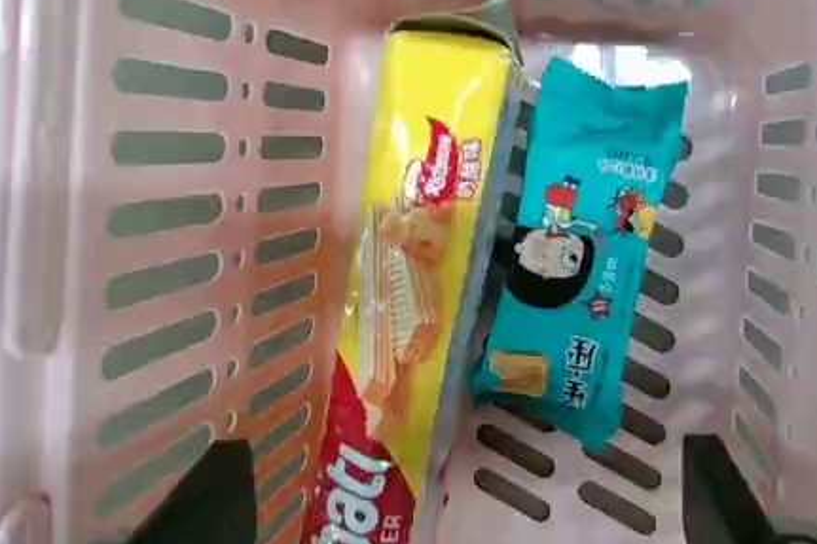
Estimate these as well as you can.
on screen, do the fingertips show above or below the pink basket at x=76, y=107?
In the camera image, the fingertips are below the pink basket at x=76, y=107.

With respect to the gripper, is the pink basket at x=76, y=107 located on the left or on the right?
The lateral correction needed for the pink basket at x=76, y=107 is to the left.

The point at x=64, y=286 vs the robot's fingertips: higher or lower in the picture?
The point at x=64, y=286 is higher in the picture.

